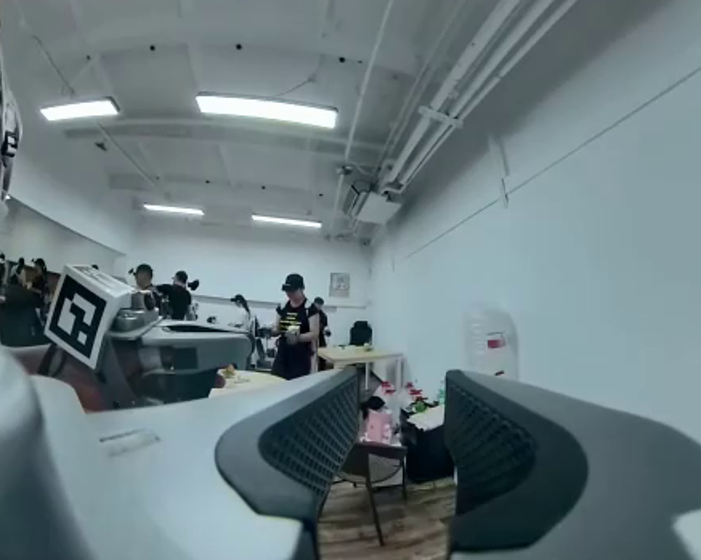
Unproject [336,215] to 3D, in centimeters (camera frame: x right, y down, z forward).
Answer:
(-27.4, -112.1, 422.0)

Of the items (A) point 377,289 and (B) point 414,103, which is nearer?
(B) point 414,103

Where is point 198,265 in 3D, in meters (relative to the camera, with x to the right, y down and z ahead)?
(-3.181, -0.245, 4.853)

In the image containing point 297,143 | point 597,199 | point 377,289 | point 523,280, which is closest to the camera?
point 597,199

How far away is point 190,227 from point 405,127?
483.0cm

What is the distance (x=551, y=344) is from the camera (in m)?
1.051

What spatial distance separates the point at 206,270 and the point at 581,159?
19.186 ft

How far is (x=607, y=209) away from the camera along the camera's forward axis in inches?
27.85

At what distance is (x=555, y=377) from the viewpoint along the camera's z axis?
3.252ft

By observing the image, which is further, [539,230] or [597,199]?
[539,230]

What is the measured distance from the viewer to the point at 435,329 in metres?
2.425

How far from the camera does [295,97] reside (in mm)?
2283

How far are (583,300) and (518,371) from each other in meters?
0.639

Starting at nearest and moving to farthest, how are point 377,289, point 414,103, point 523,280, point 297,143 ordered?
point 523,280 < point 414,103 < point 297,143 < point 377,289

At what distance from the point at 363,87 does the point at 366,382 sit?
4023 millimetres

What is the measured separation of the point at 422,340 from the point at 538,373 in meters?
1.596

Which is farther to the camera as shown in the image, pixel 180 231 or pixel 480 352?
pixel 180 231

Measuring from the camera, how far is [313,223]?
4.164 m

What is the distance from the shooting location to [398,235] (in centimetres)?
374.7

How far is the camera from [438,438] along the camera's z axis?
152.2 cm

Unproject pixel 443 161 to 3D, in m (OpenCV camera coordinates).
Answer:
(1.013, -1.346, 2.390)

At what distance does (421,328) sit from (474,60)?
2.602 meters

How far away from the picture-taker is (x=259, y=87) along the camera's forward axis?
2.170 meters
